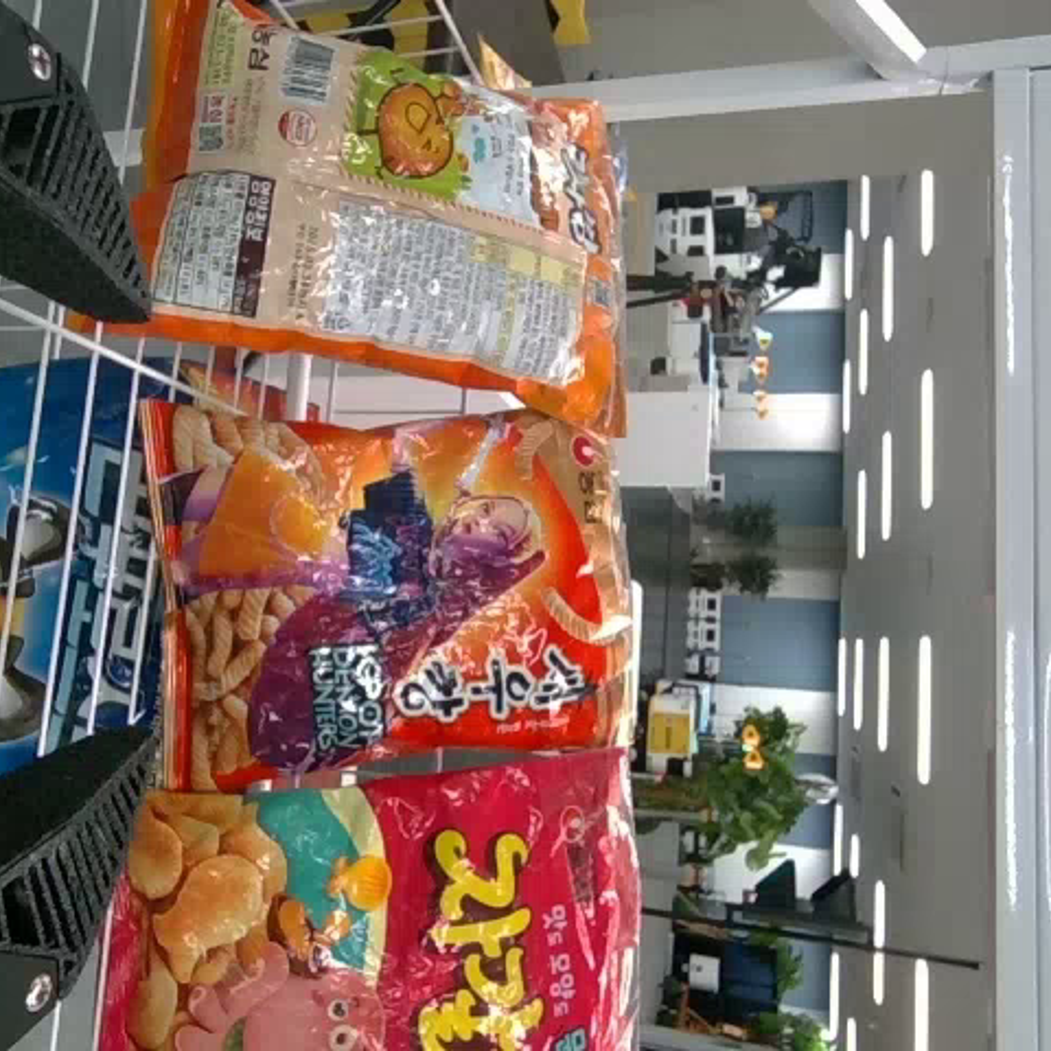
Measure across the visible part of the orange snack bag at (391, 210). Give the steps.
Physical span ≈ 21.1 cm
Endpoints: (146, 159), (617, 257)
Apparent span = √((617 − 146)² + (257 − 159)²) = 481 px
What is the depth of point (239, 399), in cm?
43.3
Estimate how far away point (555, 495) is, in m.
0.401
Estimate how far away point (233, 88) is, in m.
0.333
